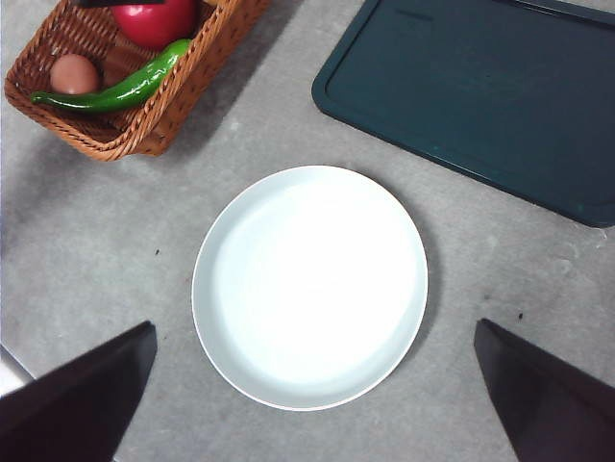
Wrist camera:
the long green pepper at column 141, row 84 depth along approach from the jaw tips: 32.8 cm.
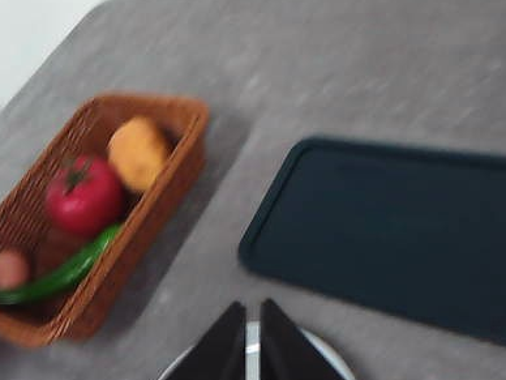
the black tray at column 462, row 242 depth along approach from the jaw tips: 31.0 cm.
